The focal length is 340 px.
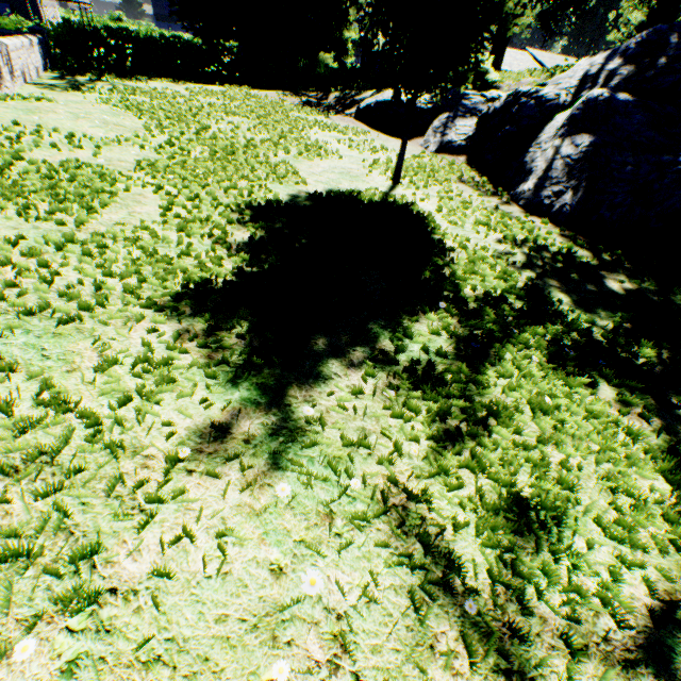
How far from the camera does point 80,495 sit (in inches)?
57.9

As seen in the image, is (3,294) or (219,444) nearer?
(219,444)

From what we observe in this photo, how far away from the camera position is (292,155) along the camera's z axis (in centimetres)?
709

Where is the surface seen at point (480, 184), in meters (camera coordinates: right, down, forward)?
(2.88, -3.21, 7.02)

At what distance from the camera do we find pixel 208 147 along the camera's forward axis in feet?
22.0

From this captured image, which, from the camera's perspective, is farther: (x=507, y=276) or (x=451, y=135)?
(x=451, y=135)

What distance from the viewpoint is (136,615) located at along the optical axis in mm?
1248

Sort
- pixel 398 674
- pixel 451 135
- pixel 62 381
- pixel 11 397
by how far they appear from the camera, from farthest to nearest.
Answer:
pixel 451 135 → pixel 62 381 → pixel 11 397 → pixel 398 674

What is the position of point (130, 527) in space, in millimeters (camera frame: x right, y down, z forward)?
(-896, 796, 1451)

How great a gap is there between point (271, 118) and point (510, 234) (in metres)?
8.34

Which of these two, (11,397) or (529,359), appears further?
(529,359)

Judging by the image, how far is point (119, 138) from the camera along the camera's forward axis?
243 inches

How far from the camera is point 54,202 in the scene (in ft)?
12.4

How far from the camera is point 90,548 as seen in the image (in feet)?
4.27

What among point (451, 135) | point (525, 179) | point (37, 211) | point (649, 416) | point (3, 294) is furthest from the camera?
point (451, 135)

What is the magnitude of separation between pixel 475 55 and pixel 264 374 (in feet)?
18.7

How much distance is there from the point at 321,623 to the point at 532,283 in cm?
377

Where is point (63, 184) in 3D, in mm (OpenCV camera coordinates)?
(-3336, -1876, 4098)

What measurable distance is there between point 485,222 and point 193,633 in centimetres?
560

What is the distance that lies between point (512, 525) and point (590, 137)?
6.88 metres

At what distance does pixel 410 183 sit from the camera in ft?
21.6

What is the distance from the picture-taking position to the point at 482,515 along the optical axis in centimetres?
171

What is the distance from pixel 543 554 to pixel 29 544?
214cm
